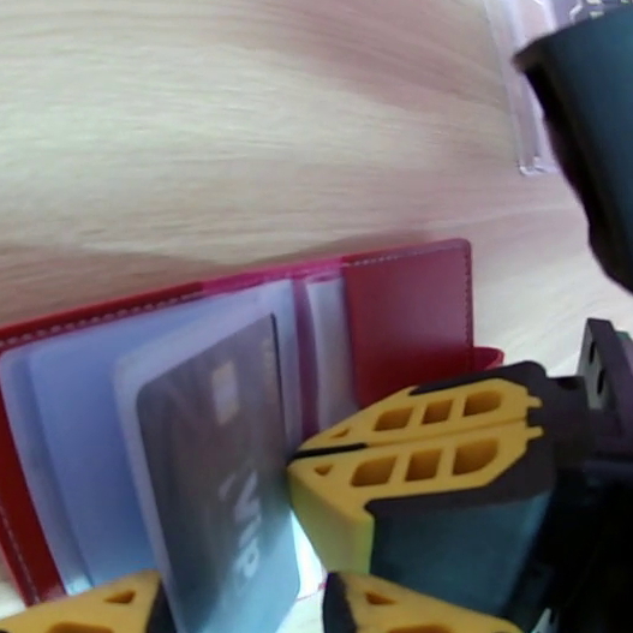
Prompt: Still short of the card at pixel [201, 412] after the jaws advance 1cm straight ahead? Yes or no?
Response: yes

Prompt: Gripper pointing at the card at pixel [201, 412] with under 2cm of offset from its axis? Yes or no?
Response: no

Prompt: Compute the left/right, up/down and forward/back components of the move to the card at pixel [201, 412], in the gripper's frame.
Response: 1.0cm to the left, then 2.8cm up, then 2.1cm forward

